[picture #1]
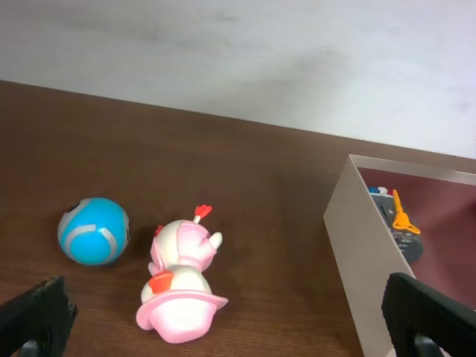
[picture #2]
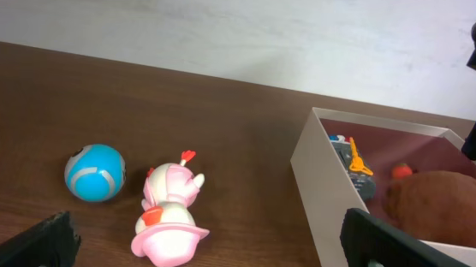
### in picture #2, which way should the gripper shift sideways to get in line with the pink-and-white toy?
left

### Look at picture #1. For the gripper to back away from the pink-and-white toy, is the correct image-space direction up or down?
up

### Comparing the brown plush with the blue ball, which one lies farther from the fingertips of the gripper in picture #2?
the brown plush

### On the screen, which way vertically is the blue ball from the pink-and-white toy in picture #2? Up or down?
up

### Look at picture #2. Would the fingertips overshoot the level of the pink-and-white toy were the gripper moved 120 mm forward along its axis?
yes

